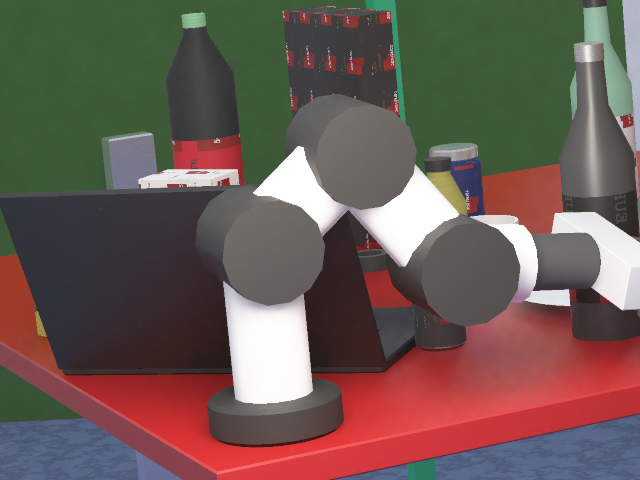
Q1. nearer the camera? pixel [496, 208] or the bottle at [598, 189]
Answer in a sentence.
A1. Looking at pixel [496, 208] and the bottle at [598, 189], the camera sits closer to the bottle at [598, 189].

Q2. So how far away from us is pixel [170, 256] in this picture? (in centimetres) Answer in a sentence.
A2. Pixel [170, 256] lies at roughly 241 cm from the camera.

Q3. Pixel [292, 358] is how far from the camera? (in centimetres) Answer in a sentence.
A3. In this image, the depth of pixel [292, 358] is roughly 221 cm.

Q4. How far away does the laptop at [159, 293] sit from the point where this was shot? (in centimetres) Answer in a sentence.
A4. In this image, the depth of the laptop at [159, 293] is roughly 245 cm.

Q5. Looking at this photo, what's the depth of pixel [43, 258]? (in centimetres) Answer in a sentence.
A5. The estimated depth of pixel [43, 258] from the camera is 246 cm.

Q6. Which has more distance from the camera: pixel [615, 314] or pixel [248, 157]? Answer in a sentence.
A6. Of pixel [248, 157] and pixel [615, 314], the one with the larger depth is pixel [248, 157].

